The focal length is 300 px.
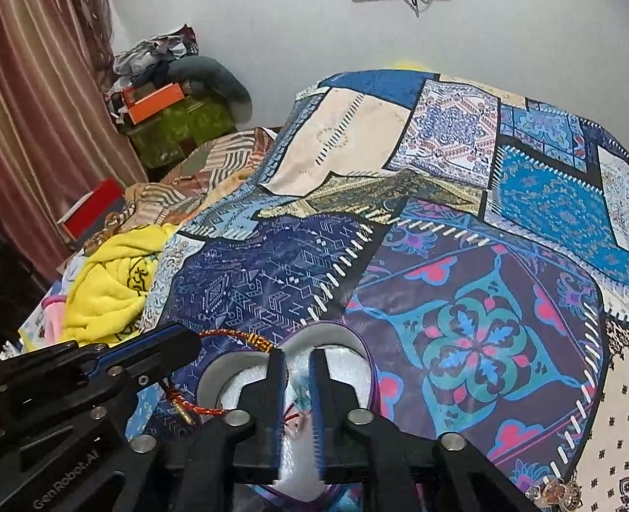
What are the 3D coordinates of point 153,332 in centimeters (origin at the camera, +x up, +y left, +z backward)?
(-3.8, 8.2, -13.4)

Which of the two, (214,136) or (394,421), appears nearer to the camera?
(394,421)

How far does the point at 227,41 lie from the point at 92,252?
130.1 cm

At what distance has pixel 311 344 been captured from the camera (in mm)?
166

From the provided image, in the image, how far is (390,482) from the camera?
0.050 metres

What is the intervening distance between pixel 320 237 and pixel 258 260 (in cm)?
5.4

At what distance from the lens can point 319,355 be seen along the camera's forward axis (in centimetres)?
11.2

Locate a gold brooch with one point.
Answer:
(554, 494)

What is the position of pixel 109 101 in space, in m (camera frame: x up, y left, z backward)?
(0.938, 1.148, -1.279)

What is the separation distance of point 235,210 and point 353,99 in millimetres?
345

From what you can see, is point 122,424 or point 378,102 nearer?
point 122,424

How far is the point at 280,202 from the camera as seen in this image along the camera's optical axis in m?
0.387

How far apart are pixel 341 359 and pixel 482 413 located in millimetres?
91

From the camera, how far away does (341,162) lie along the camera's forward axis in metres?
0.472

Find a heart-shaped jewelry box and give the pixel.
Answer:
(335,336)

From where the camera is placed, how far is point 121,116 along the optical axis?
126.5cm

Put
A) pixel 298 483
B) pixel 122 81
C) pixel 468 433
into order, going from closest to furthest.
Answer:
1. pixel 298 483
2. pixel 468 433
3. pixel 122 81

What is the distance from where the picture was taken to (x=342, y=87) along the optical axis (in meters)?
0.553

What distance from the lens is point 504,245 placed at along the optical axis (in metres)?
0.211
